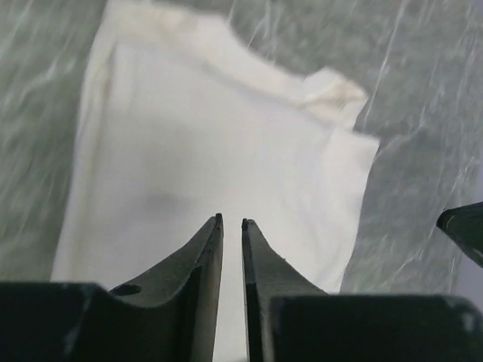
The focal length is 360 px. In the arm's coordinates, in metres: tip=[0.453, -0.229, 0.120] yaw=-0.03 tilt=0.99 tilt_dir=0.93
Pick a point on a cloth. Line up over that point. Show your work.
Cloth: at (196, 130)
Going straight down, the gripper lands at: (131, 193)
Gap right in the image: about 0.046 m
Gap up in the image: about 0.041 m
Image right, in the arm's axes = (cos(yaw), sin(yaw)) = (cos(-0.03), sin(-0.03)) = (1.000, -0.030)
Image up, in the arm's axes = (-sin(yaw), cos(yaw)) = (0.030, 1.000)
Move = gap right * image right + gap up * image up = 0.046 * (1.000, -0.030) + 0.041 * (0.030, 1.000) = (0.047, 0.040) m
Target = tip + move = (0.453, -0.229) + (0.047, 0.040) = (0.500, -0.189) m
Length of the move = sqrt(0.047^2 + 0.040^2) = 0.062 m
Lined up before moving (within 0.02 m)? 0.062 >= 0.02, so no
